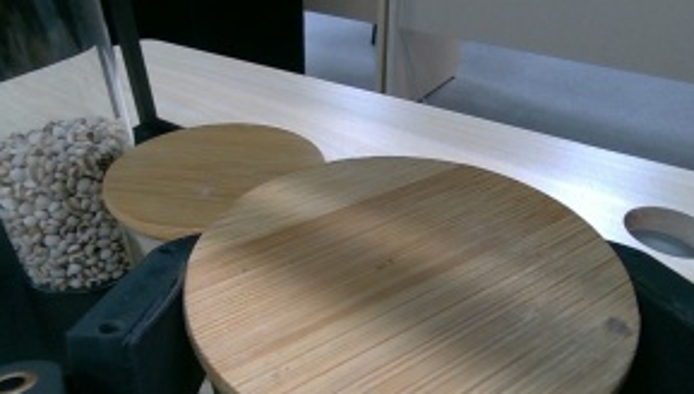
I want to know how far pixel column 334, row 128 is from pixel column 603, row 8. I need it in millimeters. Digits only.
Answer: 1331
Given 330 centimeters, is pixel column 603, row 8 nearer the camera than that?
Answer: Yep.
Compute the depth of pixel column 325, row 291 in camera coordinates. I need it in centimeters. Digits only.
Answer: 8
